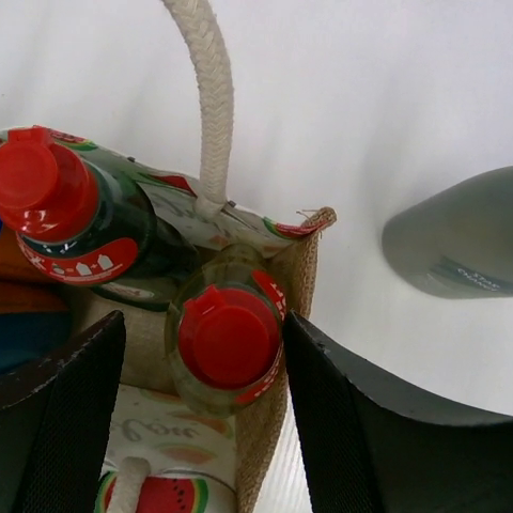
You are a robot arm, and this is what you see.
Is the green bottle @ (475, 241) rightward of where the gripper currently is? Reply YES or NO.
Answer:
YES
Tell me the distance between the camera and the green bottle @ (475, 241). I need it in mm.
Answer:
215
